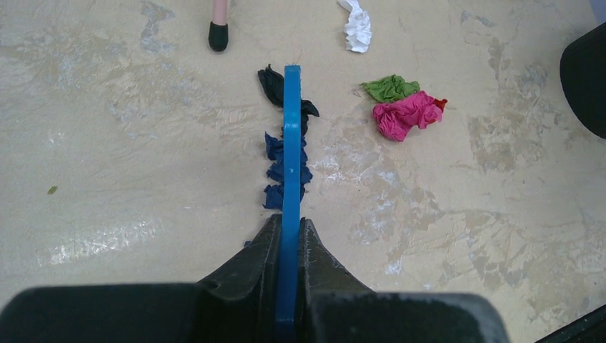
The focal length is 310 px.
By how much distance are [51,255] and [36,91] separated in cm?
14.2

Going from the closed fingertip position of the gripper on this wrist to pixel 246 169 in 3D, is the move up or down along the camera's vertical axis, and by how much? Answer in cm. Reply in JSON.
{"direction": "up", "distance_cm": 2.9}

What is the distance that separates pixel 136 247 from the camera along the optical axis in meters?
0.265

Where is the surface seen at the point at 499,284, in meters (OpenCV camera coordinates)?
(0.238, 0.137, 0.377)

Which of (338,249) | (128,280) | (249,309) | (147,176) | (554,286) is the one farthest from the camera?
(554,286)

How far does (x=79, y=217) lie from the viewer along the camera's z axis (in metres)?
0.256

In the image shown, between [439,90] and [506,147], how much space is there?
12.9 cm

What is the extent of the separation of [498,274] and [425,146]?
0.183 m

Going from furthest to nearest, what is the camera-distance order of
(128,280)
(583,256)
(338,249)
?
(583,256), (338,249), (128,280)

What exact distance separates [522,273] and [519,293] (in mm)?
26

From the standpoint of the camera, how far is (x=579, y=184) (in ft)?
1.515

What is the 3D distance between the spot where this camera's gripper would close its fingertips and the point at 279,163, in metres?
0.167

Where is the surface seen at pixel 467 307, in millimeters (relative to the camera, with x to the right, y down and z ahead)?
(17, 14, 33)

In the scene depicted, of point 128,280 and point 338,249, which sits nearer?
point 128,280

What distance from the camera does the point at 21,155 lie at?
0.827ft

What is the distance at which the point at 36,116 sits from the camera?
0.261m

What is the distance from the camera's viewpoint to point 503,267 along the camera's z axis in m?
0.385

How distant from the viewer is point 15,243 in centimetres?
23.9

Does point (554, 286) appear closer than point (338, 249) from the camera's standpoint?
No

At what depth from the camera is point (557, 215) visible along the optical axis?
43.3 cm

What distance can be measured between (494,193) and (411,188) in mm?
130

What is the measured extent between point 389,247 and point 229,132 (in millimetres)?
212

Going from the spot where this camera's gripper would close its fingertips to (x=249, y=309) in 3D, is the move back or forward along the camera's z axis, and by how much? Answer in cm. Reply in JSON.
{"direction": "back", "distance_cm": 9.4}

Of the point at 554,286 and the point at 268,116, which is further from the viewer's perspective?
the point at 554,286

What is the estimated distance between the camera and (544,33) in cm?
51.0

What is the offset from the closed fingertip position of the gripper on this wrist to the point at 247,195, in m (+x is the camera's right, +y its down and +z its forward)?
(-0.051, -0.003, 0.155)

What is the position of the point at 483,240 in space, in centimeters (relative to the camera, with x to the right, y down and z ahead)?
(22.1, 8.3, 38.3)
